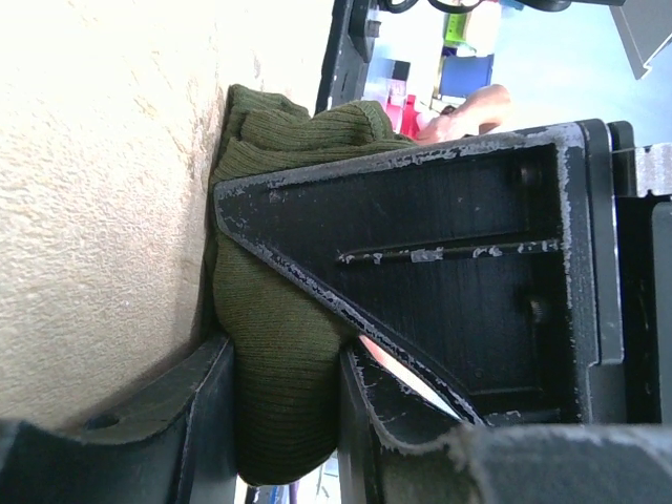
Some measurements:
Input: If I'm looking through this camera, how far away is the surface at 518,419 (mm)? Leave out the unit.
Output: 108
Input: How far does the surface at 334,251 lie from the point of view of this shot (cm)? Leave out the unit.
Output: 10.7
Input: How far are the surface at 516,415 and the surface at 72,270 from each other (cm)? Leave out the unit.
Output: 9.9
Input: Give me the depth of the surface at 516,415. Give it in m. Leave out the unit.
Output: 0.108
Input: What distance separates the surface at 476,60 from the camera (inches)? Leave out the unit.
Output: 94.3
